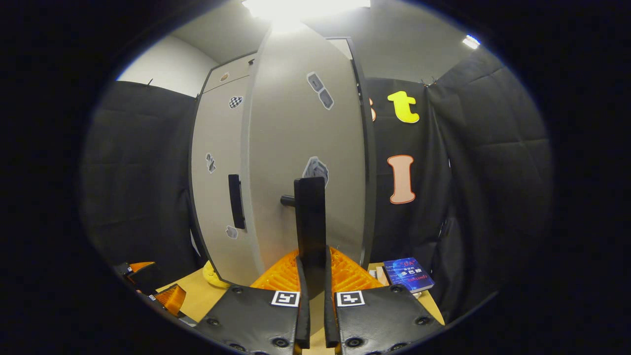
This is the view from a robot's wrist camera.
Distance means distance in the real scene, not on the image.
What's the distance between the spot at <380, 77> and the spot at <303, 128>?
~113.3 centimeters
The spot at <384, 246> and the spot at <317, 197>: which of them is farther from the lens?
The spot at <384, 246>
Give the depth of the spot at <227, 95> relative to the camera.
~16.0 centimeters
